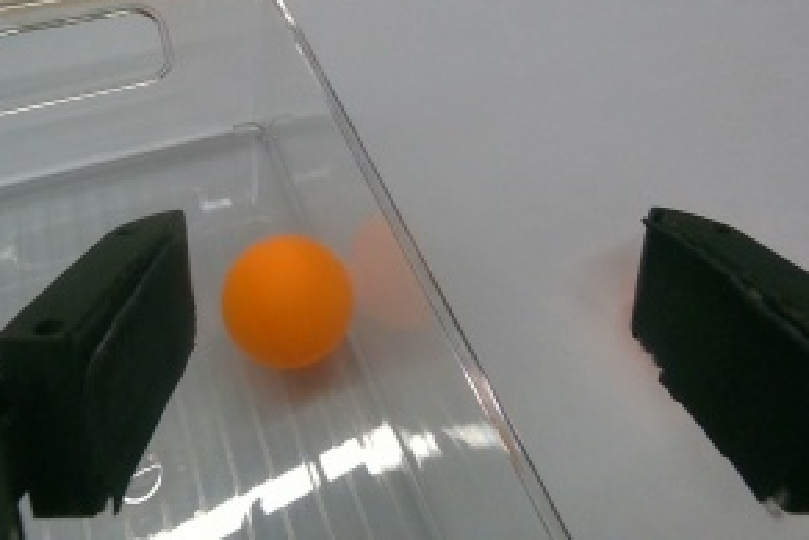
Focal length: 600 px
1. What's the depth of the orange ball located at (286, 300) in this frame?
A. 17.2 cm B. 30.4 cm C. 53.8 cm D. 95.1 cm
A. 17.2 cm
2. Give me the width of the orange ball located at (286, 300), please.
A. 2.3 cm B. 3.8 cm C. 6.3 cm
B. 3.8 cm
